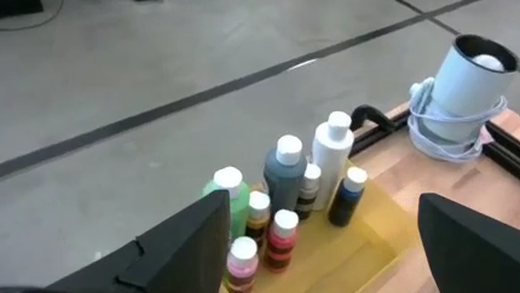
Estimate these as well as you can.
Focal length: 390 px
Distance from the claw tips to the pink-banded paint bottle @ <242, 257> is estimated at 31.4 cm.
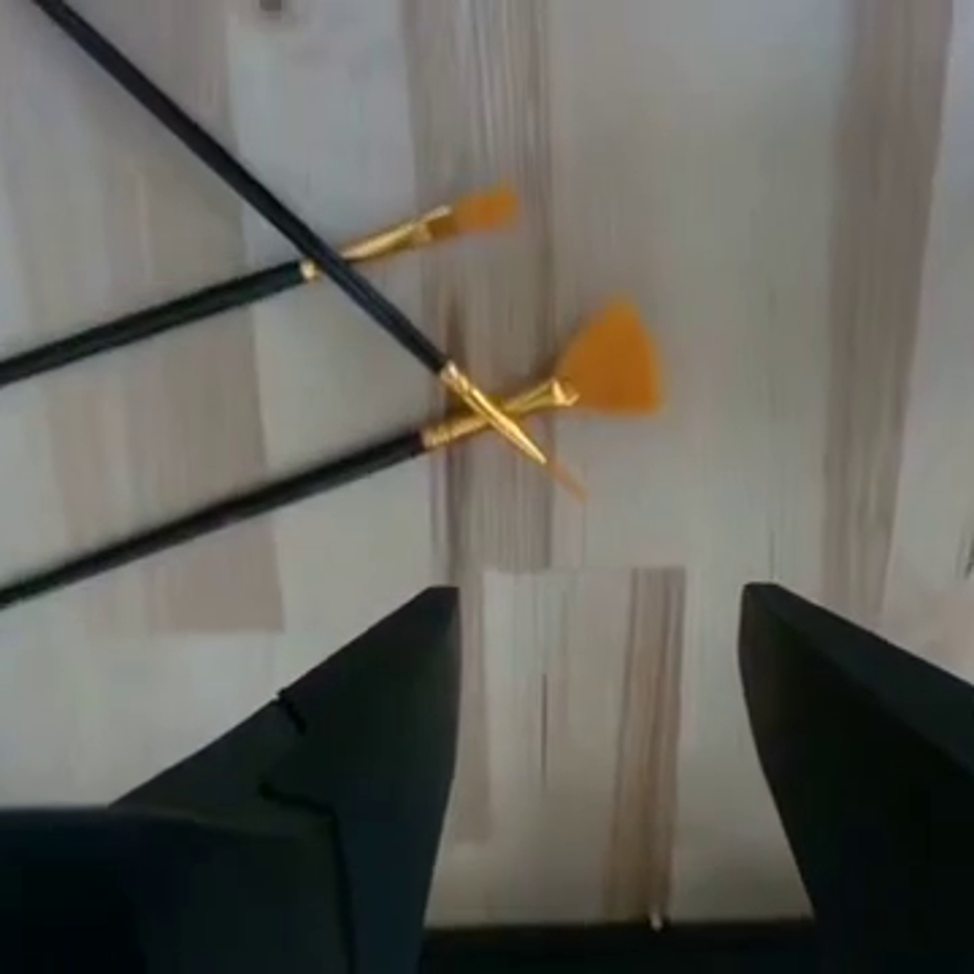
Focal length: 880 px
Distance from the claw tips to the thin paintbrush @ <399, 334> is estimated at 8.6 cm.
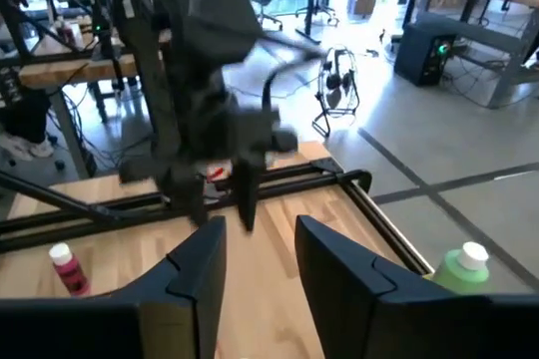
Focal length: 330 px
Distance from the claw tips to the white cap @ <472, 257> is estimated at 39.6 cm.
